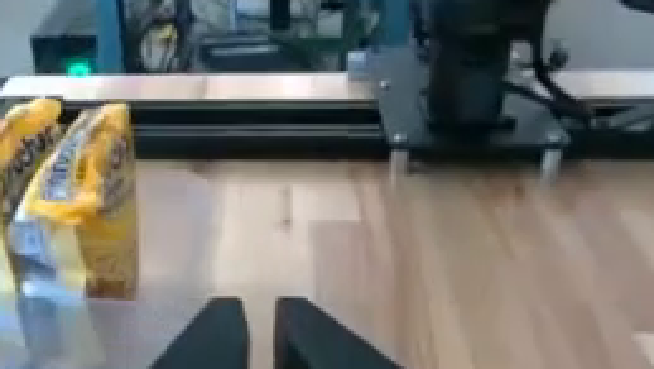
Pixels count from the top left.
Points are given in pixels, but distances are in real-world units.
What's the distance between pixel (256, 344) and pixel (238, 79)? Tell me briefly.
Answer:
Straight-line distance, pixel (256, 344) to pixel (238, 79): 670 mm.
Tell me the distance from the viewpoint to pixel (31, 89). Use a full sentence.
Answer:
The z-distance from the camera to pixel (31, 89) is 723 mm.
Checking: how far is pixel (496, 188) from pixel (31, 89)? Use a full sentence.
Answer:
The direct distance between pixel (496, 188) and pixel (31, 89) works out to 418 mm.
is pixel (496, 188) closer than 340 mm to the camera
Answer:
Nope
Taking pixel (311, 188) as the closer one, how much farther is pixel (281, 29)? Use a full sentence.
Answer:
Seen from the camera, pixel (281, 29) lies further off than pixel (311, 188) by about 2292 mm.
